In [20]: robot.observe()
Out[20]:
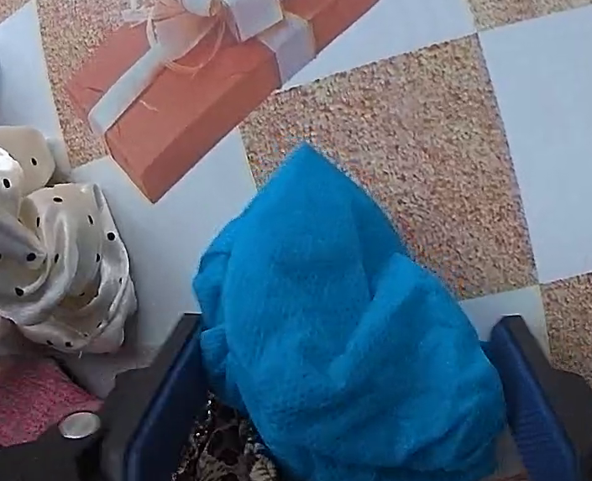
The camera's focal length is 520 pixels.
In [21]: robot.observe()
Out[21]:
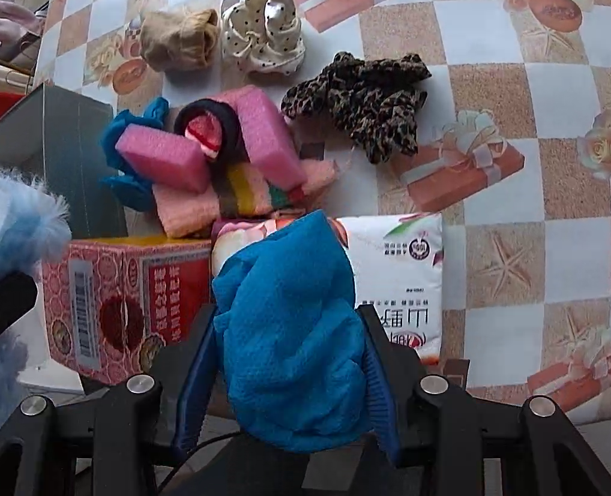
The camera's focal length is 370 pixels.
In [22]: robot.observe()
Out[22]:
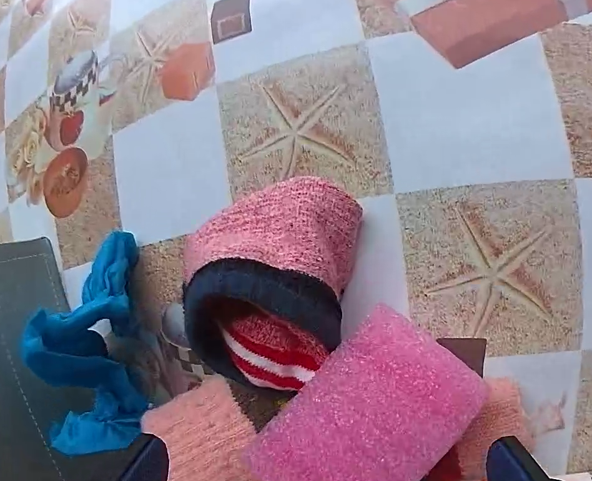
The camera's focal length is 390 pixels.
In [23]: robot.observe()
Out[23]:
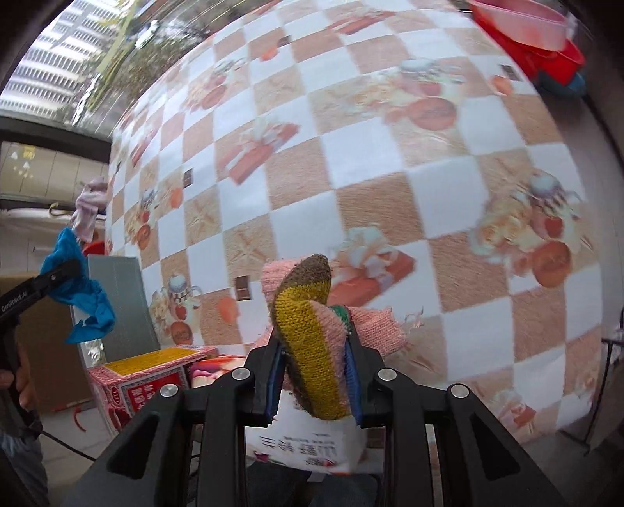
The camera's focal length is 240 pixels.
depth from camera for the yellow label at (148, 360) 19.6 centimetres
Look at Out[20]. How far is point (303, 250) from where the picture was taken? 8.4 centimetres
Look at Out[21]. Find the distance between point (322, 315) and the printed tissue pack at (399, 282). 12.1 centimetres
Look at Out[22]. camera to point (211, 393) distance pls 14.8 centimetres
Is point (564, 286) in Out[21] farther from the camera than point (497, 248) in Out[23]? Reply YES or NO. YES
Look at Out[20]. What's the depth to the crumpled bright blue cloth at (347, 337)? 8.2 centimetres
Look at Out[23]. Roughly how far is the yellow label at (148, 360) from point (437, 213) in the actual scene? 31.2 centimetres
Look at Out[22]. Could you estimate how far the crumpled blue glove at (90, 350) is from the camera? 14.7 centimetres
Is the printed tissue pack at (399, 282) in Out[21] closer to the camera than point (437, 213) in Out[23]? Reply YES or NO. NO
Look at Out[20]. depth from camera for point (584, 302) 11.4 centimetres
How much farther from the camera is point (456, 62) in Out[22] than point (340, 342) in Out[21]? 2.3 centimetres
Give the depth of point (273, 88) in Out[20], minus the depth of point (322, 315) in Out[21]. 2.9 centimetres
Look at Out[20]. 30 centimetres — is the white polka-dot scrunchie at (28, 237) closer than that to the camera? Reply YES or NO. YES
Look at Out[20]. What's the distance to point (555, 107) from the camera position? 10.6 centimetres
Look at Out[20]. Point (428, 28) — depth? 11.2 centimetres
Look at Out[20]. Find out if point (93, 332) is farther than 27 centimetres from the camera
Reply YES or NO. NO
